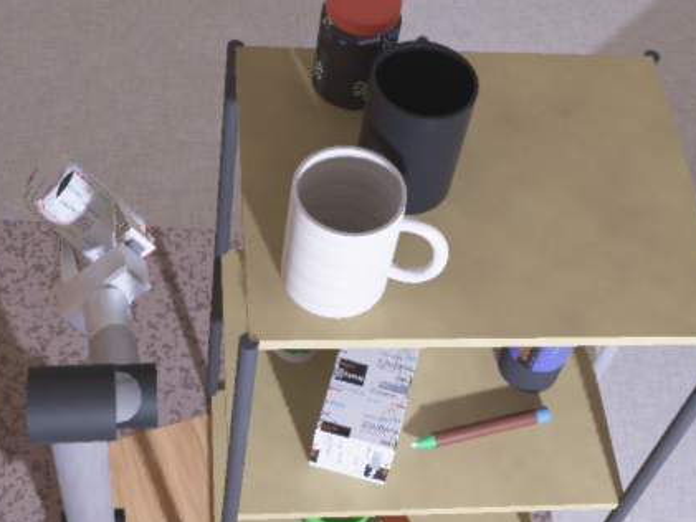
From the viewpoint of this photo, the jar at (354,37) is 94.1 centimetres away.
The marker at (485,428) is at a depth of 117.1 centimetres.
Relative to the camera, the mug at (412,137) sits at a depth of 88.3 centimetres.
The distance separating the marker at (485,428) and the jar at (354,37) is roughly 41.4 centimetres.
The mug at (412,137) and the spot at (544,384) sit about 40.6 centimetres from each other.
